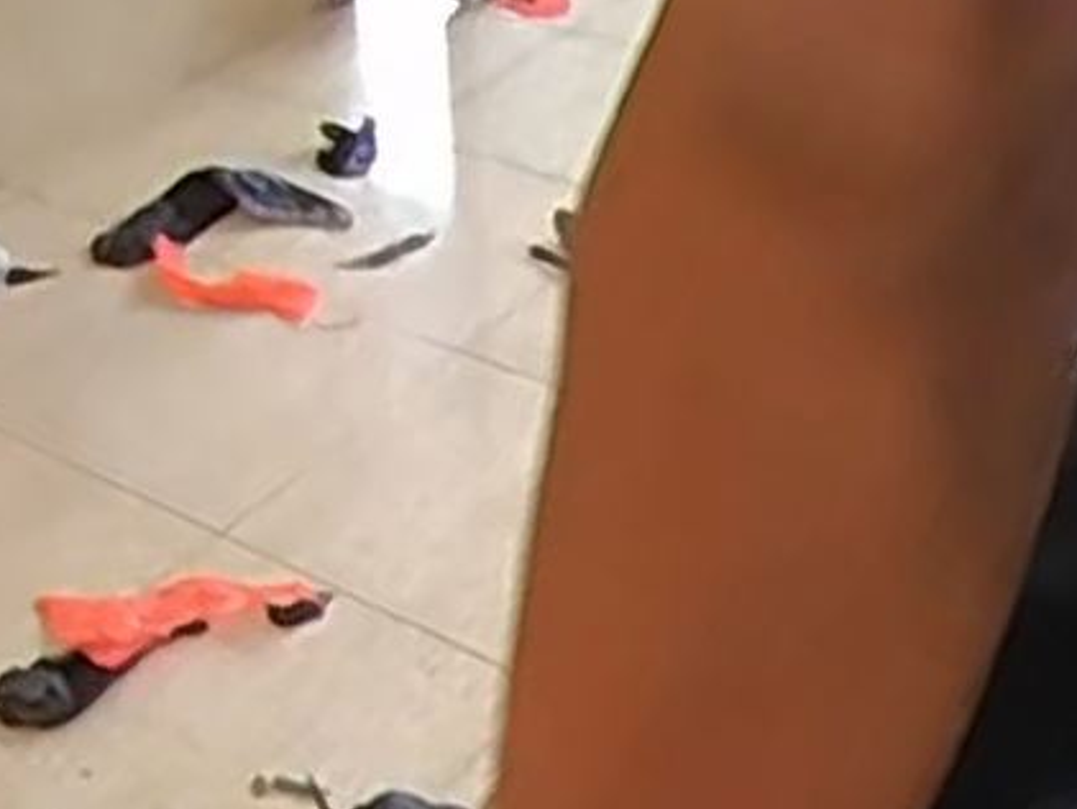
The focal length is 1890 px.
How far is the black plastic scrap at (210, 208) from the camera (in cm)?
183.5
